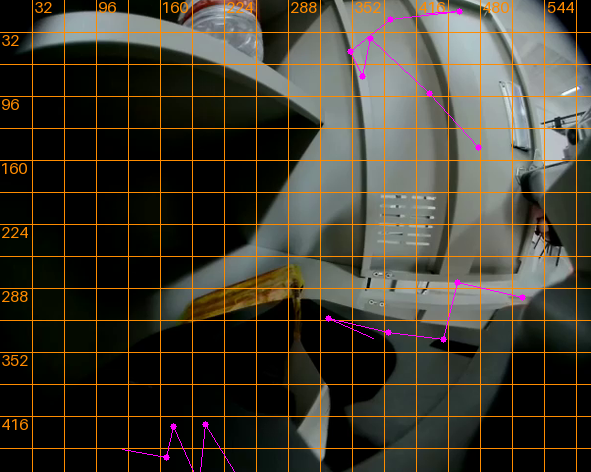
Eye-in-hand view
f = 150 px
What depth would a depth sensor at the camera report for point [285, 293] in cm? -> 12.1 cm
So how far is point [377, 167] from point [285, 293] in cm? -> 16.0 cm
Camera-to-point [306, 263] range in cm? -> 22.7 cm
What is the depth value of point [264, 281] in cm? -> 13.9 cm
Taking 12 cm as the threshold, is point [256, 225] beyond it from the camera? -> yes
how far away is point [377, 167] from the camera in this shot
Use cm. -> 14.3 cm
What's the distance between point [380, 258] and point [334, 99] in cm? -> 20.7 cm
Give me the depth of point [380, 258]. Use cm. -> 17.4 cm
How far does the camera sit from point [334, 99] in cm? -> 13.7 cm
